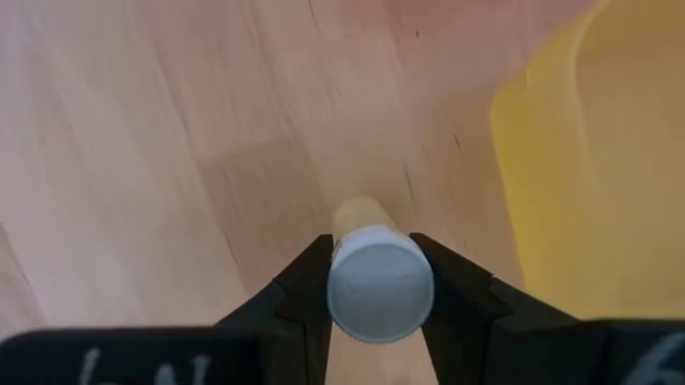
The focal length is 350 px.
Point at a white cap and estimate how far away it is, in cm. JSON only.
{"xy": [381, 288], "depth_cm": 8.0}
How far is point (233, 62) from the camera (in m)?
0.138
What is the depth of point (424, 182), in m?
0.141
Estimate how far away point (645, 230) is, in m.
0.140
